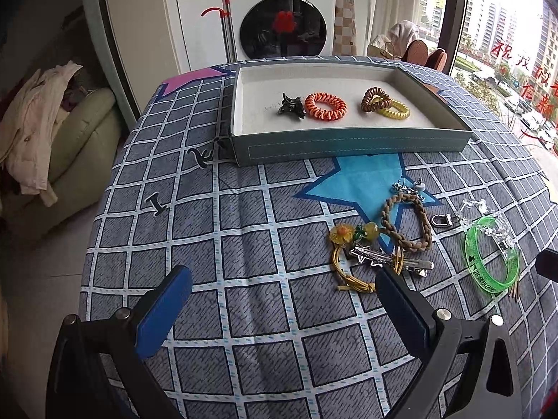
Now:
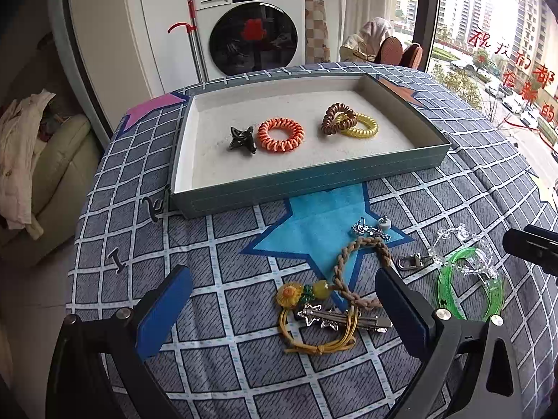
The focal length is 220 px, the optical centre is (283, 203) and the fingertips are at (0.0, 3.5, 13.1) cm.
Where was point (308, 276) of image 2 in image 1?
[357, 221]
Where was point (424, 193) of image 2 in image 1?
[450, 170]
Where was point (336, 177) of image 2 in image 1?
[377, 142]
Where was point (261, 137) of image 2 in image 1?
[309, 106]
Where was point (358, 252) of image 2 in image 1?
[399, 205]
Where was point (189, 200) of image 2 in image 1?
[247, 144]
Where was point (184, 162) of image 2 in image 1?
[239, 116]
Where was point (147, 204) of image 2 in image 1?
[194, 154]
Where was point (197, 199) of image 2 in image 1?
[255, 145]
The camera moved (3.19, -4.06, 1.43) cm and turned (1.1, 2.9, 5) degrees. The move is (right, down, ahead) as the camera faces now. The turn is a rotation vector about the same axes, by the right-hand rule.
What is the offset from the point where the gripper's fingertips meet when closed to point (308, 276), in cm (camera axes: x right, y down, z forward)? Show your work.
Match in image 1: (357, 221)
Lens distortion: small
Corrected for the turn = (357, 221) rotated by (-1.1, -2.9, -5) degrees = (346, 219)
Parallax in y = 219 - 276 = -57 px
Pixels from centre = 219 - 203 = 16 px
Depth = (focal length * move down - pixels from centre * move ahead) / parallax = (220 * (-4.06) - 16 * 1.43) / (-57) = (-893.2 - 22.88) / (-57) = -916.08 / (-57) = 16.1 cm
Right of the camera: about 1.9 cm
Down from the camera: about 5.6 cm
Offset = (right, down, depth) - fingertips = (1.9, 5.6, 16.1) - (0.0, 3.5, 13.1) = (1.9, 2.1, 3.0) cm
Between the fingers? no
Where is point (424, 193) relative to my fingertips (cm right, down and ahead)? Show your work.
Match in image 1: (450, 170)
Lens distortion: too large to triangulate
Depth by eye: about 19.4 cm
Right of the camera: about 14.6 cm
Down from the camera: about -1.0 cm
Offset = (right, down, depth) - fingertips = (14.6, -1.0, 19.4) - (0.0, 3.5, 13.1) = (14.6, -4.5, 6.3) cm
Between the fingers? no
